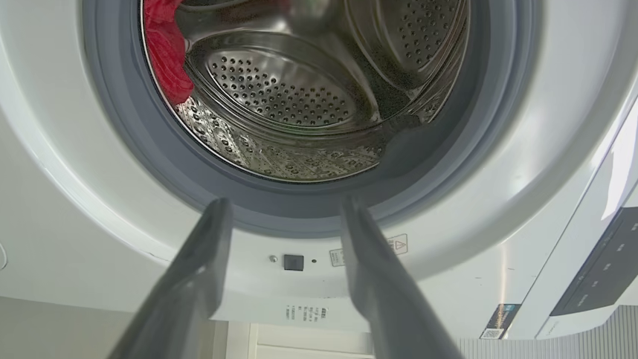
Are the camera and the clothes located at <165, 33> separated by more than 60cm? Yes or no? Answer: No.
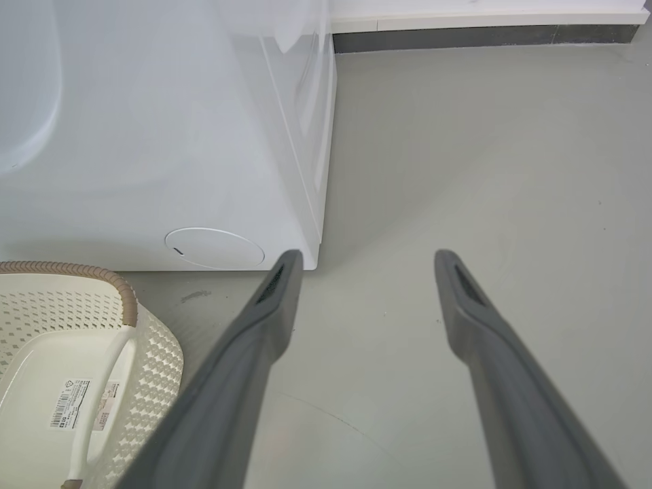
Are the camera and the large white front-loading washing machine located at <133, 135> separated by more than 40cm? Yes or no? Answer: No.
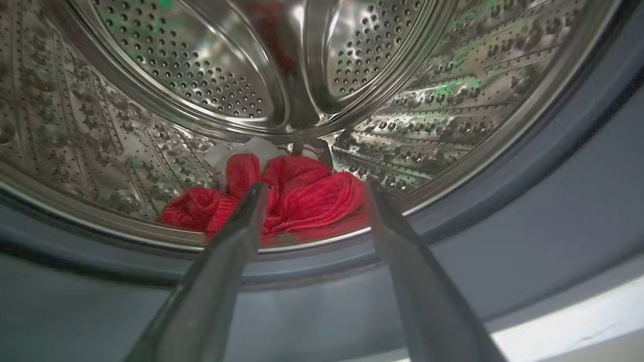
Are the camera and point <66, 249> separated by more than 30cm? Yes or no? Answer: No.
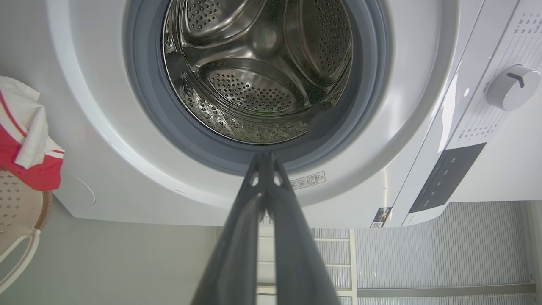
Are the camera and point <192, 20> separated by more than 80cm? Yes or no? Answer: No.
